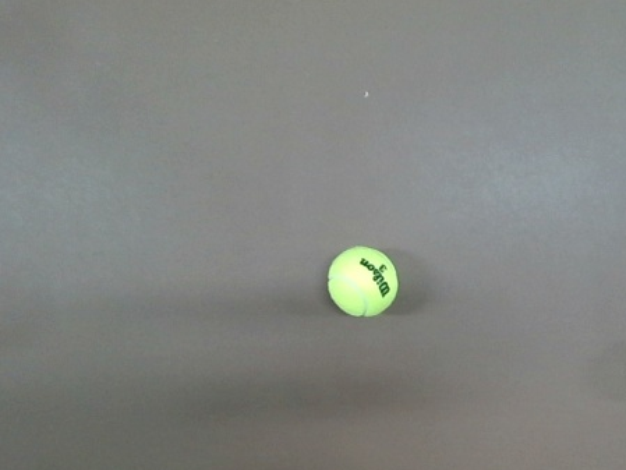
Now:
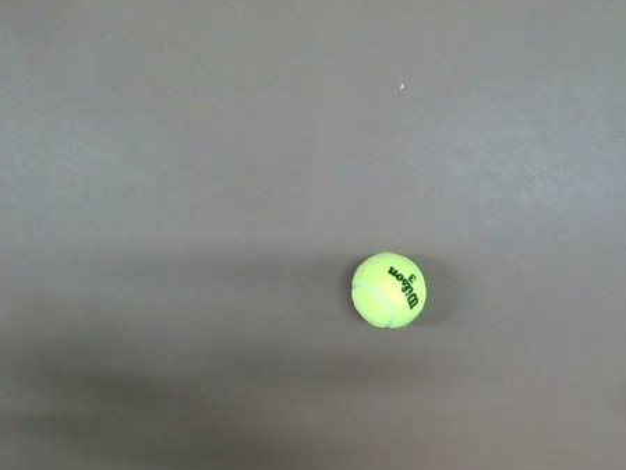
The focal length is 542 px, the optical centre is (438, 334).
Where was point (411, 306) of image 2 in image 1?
[383, 293]
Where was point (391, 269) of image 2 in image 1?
[362, 260]
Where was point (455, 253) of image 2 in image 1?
[424, 245]
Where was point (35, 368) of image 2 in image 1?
[37, 373]
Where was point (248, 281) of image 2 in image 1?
[233, 280]
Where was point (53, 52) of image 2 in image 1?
[47, 78]
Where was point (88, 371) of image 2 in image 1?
[87, 373]
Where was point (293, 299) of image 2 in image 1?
[276, 295]
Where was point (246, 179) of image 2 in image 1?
[227, 185]
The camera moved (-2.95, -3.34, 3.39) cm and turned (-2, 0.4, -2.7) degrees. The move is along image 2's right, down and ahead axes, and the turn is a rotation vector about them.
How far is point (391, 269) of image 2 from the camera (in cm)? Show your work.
Match in image 1: (362, 260)
Lens distortion: small
With the camera's turn undone = (362, 260) rotated by (2, -0.4, 2.7) degrees = (362, 237)
Parallax in y = 237 - 269 = -32 px
Pixels from centre = 237 - 334 = -97 px
Depth = (focal length * move down - pixels from centre * move ahead) / parallax = (542 * (-3.34) - (-97) * 3.39) / (-32) = (-1810.28 - (-328.83)) / (-32) = -1481.45 / (-32) = 46.3 cm
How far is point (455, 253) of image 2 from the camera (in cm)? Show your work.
Match in image 1: (424, 245)
Lens distortion: small
With the camera's turn undone = (424, 245) rotated by (2, -0.4, 2.7) degrees = (425, 225)
Parallax in x = 425 - 455 = -30 px
Pixels from centre = 425 - 438 = -13 px
Depth = (focal length * move right - pixels from centre * move ahead) / parallax = (542 * (-2.95) - (-13) * 3.39) / (-30) = (-1598.9 - (-44.07)) / (-30) = -1554.83 / (-30) = 51.8 cm
